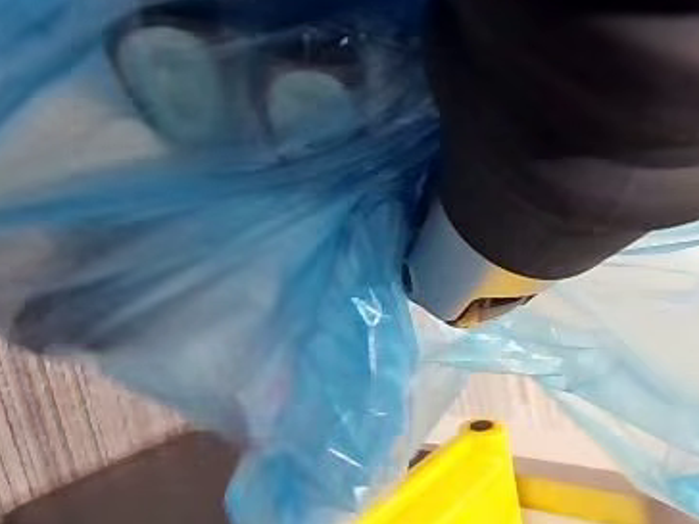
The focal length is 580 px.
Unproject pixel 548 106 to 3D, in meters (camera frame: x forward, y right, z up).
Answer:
(0.064, 0.023, 0.018)

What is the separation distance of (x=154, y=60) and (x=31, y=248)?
0.063 m

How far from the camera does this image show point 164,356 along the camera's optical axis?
0.157m

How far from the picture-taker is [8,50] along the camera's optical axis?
0.145m

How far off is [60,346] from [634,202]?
16.6 centimetres

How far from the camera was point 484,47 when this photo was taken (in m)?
0.065

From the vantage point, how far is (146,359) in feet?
0.539

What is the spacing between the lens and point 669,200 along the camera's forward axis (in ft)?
0.235

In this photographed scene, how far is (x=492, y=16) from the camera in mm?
60

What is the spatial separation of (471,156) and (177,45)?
3.07 inches

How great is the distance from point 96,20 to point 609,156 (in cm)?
11.6

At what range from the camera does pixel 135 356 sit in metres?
0.165

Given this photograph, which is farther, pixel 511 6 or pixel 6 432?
pixel 6 432

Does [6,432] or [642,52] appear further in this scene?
[6,432]

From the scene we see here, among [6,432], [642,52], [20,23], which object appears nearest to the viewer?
[642,52]

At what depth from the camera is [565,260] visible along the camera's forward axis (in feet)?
0.292

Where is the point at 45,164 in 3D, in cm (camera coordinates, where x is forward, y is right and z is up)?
(15.4, -7.2, 2.4)

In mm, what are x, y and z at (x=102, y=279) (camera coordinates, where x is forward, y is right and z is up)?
(155, -58, -3)

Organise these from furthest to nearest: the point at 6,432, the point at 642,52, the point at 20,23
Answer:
the point at 6,432, the point at 20,23, the point at 642,52

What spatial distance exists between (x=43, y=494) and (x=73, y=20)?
1.935 ft

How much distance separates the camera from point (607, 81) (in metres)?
0.056
